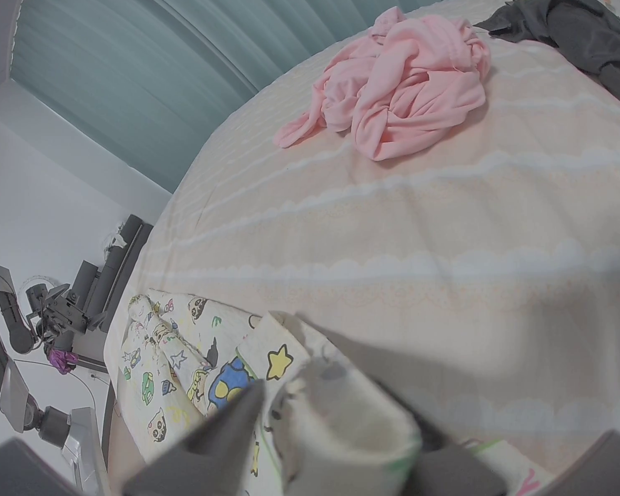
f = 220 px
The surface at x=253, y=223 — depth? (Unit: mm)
Roughly 271 mm from the viewpoint.
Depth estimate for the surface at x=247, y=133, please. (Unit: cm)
Its depth is about 60.5 cm.
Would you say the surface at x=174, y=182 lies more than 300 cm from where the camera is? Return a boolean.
False
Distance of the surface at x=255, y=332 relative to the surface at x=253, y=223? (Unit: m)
They're about 0.159 m apart.
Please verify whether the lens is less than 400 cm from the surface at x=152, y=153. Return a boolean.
True
